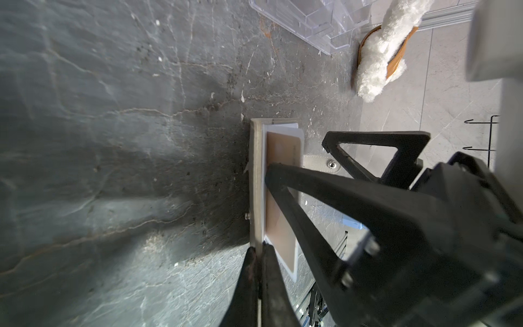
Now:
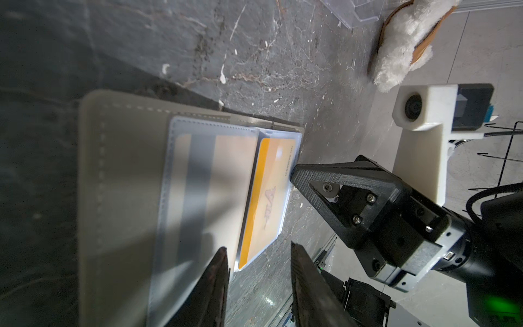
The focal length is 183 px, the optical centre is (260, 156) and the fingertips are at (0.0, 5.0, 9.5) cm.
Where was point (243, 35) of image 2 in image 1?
[253, 70]
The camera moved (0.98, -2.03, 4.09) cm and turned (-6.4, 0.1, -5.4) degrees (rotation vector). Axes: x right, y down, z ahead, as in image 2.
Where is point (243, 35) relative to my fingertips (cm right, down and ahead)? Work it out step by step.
Same point in image 1: (253, 70)
Lens distortion: small
Corrected for the turn = (253, 70) rotated by (6.4, -0.1, 5.4) degrees = (262, 43)
Shift in x = 262 - 243 = 19 px
Pixels from centre = 262 - 260 = 2 px
Depth = (focal length * move right - pixels from centre * move ahead) / shift = (183 * 0.98 - 2 * 4.09) / 19 = (179.34 - 8.18) / 19 = 171.16 / 19 = 9.0 cm
Right of the camera ~ -0.9 cm
Down from the camera ~ -5.6 cm
Offset = (right, down, depth) - fingertips = (-0.9, -5.6, 9.0) - (0.0, 5.0, 9.5) = (-0.9, -10.6, -0.5) cm
If I closed now, would that point be between the fingertips? no
